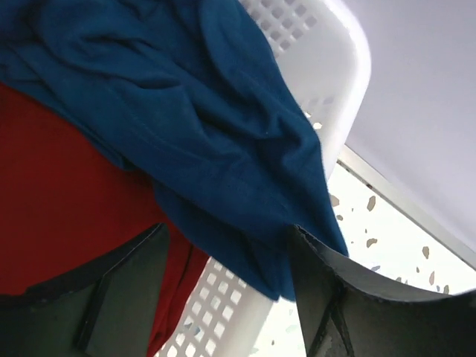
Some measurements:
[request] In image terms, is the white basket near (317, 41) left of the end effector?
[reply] No
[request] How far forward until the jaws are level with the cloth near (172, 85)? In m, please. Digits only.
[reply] 0.056
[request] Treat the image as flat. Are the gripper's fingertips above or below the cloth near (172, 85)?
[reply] Below
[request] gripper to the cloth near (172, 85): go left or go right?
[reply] left
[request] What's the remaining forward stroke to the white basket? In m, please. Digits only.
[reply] 0.133
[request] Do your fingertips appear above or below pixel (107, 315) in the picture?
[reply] Above
